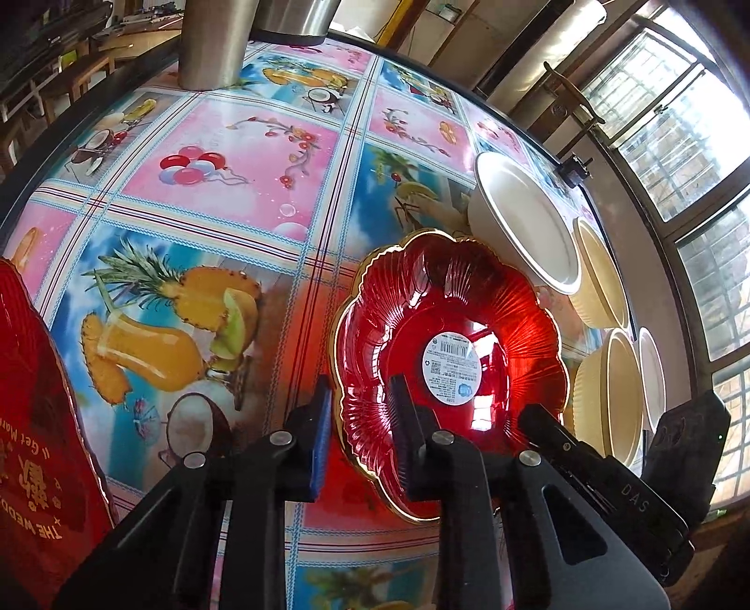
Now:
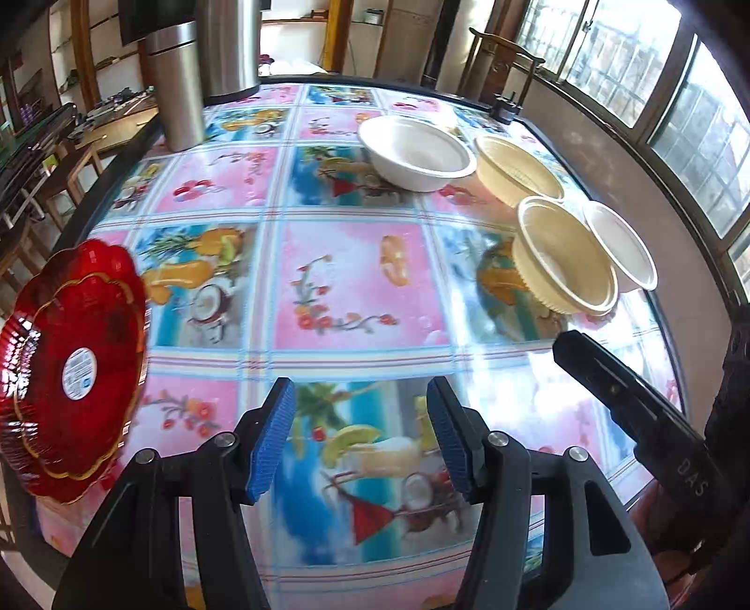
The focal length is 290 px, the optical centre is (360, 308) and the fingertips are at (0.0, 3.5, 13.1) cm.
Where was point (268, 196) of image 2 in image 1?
[316, 225]
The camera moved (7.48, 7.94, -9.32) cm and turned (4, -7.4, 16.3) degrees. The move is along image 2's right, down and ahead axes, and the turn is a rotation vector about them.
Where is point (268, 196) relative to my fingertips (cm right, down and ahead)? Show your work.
Same point in image 1: (316, 225)
Lens distortion: too large to triangulate
Estimated depth ~ 26.1 cm
Right of the camera ~ -9.0 cm
Down from the camera ~ -10.9 cm
From the fingertips = (right, down, depth) - fingertips = (-9.0, -10.9, 26.1) - (0.0, 3.5, 13.1) = (-9.0, -14.4, 13.0) cm
Between the fingers? no
